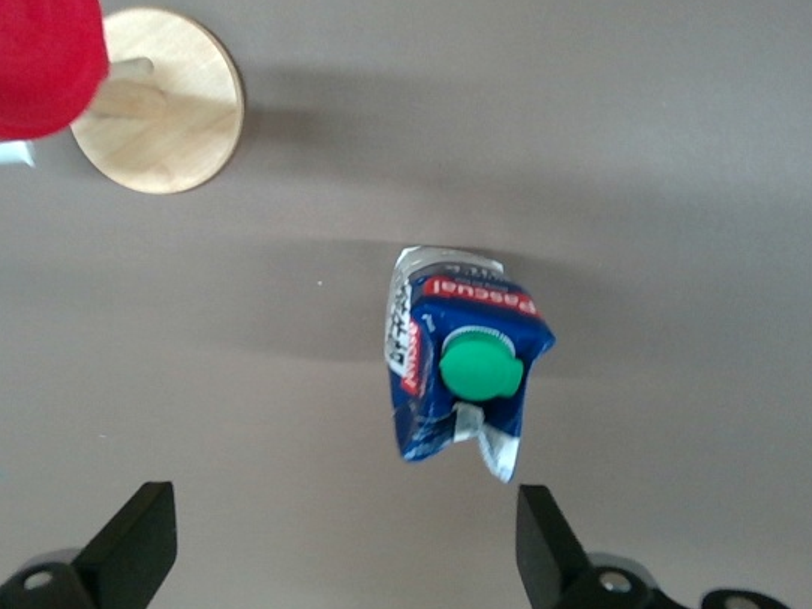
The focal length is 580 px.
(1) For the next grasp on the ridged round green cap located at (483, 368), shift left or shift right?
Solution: Right
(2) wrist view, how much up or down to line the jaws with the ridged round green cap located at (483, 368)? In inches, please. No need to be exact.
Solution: Up 1 inch
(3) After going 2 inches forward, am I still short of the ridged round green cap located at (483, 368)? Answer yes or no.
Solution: Yes
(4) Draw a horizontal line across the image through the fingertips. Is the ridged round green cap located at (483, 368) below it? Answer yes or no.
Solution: No
